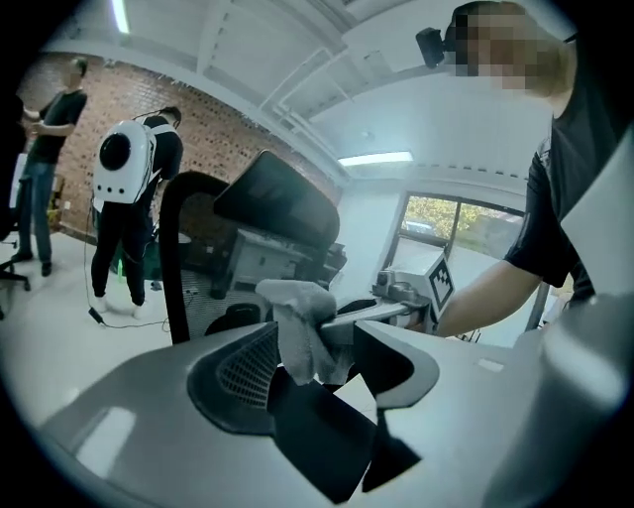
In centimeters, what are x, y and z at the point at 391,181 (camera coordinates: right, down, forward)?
(148.0, -140.2, 262.0)

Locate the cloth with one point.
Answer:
(297, 323)

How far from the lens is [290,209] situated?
0.359 m

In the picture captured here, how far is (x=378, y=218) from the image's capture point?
104.14 inches

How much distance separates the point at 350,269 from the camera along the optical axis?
9.226ft

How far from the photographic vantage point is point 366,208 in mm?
2864

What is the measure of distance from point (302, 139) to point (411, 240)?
2.668m

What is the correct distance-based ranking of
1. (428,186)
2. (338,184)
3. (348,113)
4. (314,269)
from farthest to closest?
1. (338,184)
2. (428,186)
3. (348,113)
4. (314,269)

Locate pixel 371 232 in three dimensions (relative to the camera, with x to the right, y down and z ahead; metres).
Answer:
(1.027, -0.360, 2.682)

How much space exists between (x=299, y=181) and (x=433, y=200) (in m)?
2.975

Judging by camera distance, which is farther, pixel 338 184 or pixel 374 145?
pixel 338 184

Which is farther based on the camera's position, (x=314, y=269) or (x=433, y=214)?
(x=433, y=214)

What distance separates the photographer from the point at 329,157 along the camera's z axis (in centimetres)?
273.0

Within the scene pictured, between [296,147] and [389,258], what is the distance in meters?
2.615

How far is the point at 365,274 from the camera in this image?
2598 mm

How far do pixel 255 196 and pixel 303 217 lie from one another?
0.140 meters

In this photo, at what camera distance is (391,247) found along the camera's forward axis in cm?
261.0

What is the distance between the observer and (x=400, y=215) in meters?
2.577
